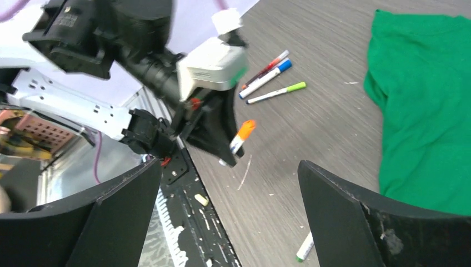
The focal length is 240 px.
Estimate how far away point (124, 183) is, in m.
0.10
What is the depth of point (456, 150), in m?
0.33
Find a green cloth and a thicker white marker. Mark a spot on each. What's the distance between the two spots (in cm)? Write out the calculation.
Green cloth: pixel (417, 80), depth ≈ 39.4 cm
Thicker white marker: pixel (285, 66), depth ≈ 55.4 cm
Difference across the image ≈ 19.8 cm
Depth difference = 55.4 − 39.4 = 16.0 cm
Total distance = √(difference across the image² + depth difference²) = √(19.8² + 16.0²) = 25.5 cm
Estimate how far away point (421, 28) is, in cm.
43.4
